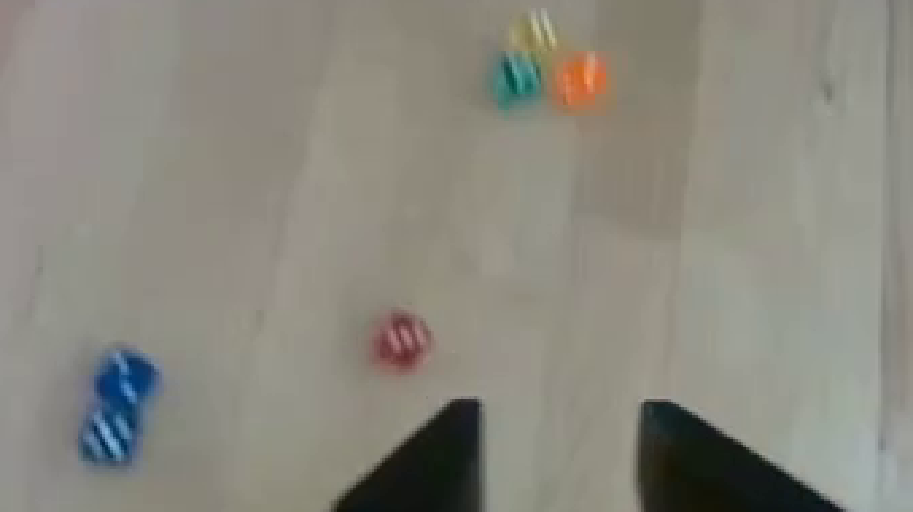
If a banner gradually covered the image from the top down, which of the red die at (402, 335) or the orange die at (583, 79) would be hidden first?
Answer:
the orange die
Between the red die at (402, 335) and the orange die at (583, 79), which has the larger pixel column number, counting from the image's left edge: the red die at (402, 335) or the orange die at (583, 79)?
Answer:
the orange die
